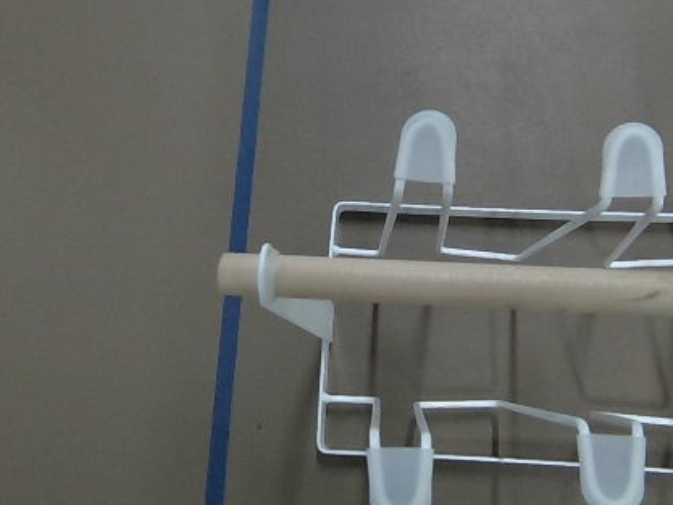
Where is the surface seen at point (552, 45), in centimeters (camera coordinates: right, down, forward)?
(12.2, -11.7, 41.7)

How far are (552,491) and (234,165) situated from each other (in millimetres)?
244

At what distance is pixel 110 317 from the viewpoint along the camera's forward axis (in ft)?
1.368

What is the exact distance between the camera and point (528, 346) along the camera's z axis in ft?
1.263

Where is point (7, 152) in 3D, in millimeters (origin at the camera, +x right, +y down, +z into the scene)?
(-192, -58, 445)

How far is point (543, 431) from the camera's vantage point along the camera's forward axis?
0.375 m

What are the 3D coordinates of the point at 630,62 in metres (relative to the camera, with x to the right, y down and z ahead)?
(0.164, -0.106, 0.410)

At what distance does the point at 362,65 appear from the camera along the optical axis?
429 millimetres

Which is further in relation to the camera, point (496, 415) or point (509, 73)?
point (509, 73)

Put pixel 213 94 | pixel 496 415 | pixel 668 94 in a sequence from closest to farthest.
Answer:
pixel 496 415 < pixel 668 94 < pixel 213 94

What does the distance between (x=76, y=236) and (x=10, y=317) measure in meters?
0.057

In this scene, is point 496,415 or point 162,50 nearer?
point 496,415

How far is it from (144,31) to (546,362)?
299 millimetres

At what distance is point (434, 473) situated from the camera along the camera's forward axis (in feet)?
1.241

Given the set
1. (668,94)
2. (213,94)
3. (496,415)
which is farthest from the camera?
(213,94)

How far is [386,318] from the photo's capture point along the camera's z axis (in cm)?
39.7

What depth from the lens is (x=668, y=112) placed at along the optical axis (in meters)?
0.401

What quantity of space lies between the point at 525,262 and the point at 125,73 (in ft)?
0.840

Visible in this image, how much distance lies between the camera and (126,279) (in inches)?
16.54

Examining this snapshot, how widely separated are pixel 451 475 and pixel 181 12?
0.306 metres

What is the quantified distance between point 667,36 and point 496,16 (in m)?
0.096

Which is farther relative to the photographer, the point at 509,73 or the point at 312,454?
the point at 509,73

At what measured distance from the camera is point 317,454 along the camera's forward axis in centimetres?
38.8
